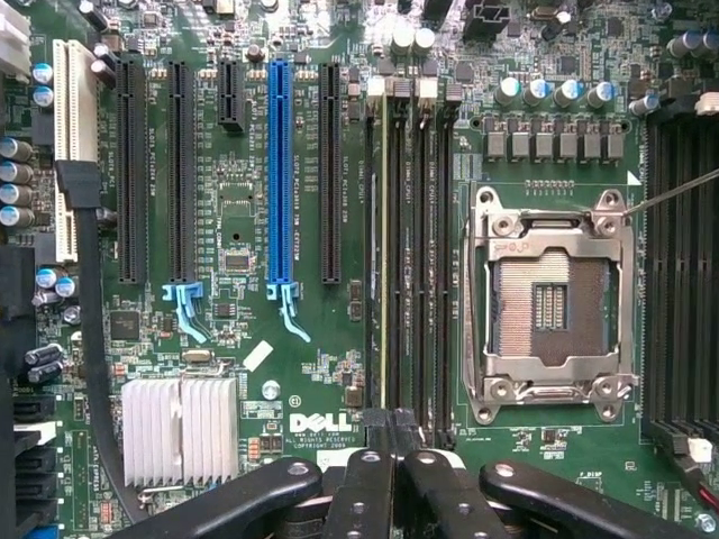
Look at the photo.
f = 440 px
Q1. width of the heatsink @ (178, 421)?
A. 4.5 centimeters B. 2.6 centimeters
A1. A. 4.5 centimeters

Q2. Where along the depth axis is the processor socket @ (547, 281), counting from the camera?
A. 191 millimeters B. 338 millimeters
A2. A. 191 millimeters

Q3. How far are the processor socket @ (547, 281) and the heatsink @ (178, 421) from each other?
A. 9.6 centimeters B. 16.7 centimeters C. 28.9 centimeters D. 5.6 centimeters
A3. B. 16.7 centimeters

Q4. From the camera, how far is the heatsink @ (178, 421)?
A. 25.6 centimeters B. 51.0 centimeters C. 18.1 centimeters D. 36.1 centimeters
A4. C. 18.1 centimeters

